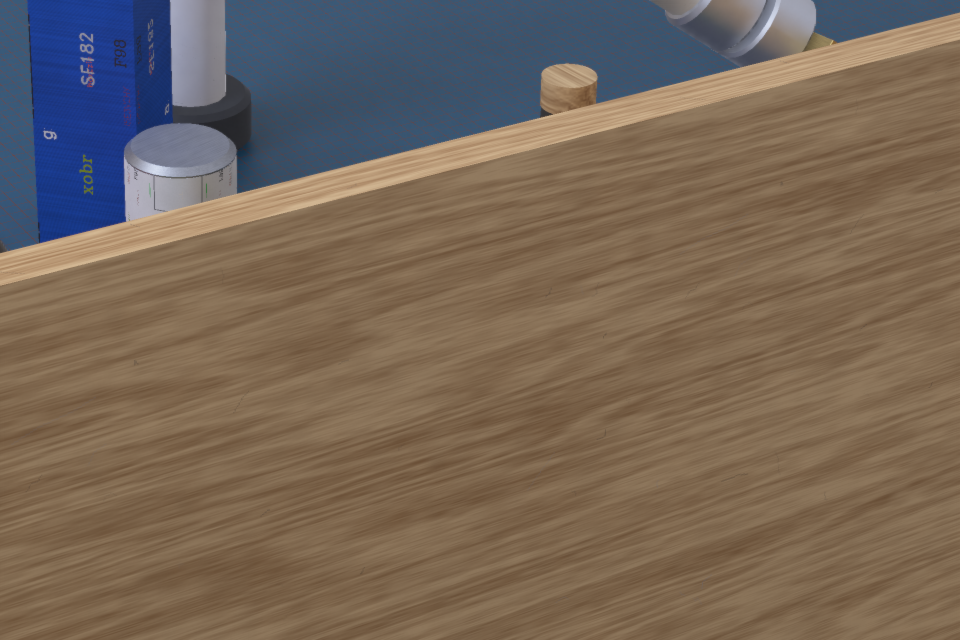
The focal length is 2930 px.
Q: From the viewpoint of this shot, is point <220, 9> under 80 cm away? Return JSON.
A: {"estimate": false}
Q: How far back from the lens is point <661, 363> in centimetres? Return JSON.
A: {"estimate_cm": 113.7}
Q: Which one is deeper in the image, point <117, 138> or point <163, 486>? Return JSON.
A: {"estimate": "point <117, 138>"}
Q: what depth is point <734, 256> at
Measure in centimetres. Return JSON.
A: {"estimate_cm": 113.2}
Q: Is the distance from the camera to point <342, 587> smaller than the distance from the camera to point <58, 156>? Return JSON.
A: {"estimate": true}
